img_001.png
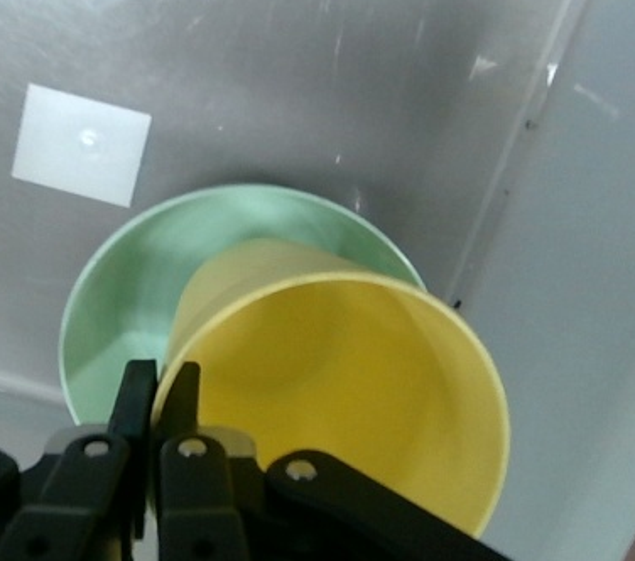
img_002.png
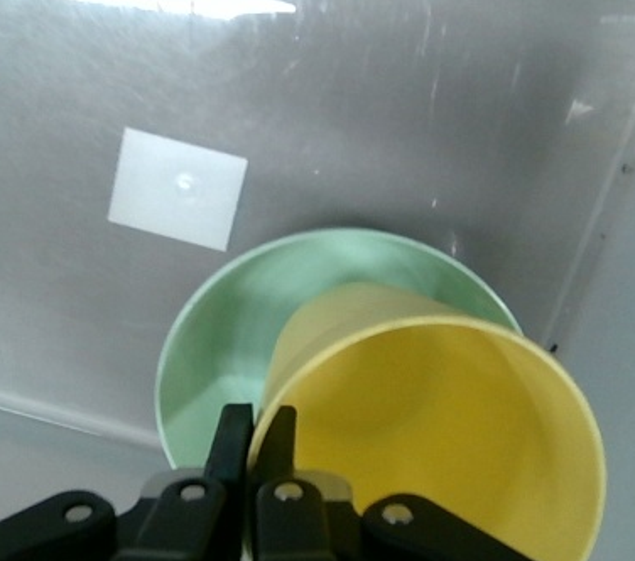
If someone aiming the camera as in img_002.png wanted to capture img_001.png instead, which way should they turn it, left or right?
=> right
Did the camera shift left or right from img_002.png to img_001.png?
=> right
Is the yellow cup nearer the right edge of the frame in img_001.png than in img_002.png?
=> no
